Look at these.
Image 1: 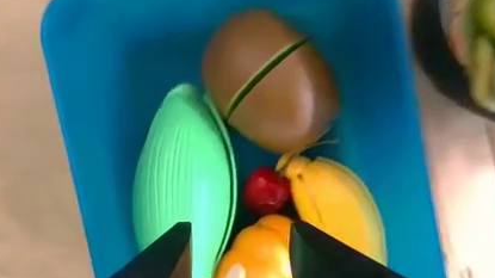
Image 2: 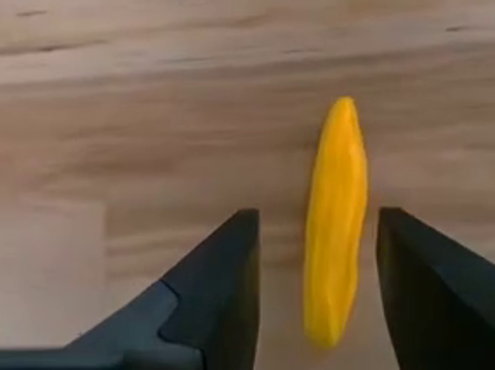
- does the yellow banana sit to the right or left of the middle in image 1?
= right
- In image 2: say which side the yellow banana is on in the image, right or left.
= right
